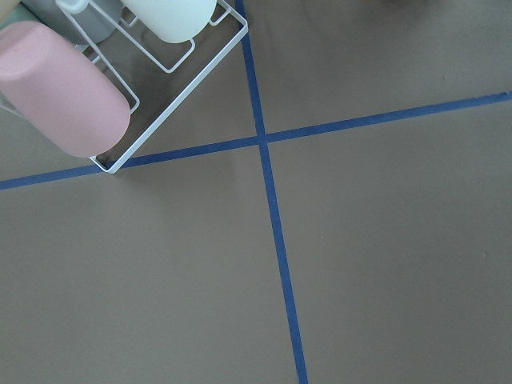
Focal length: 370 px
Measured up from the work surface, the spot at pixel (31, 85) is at 14.7 cm.
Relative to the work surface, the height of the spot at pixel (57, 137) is 9.5 cm.
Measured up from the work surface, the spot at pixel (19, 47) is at 15.9 cm.
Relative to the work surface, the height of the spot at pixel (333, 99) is 0.0 cm.
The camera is 39.8 cm above the work surface.
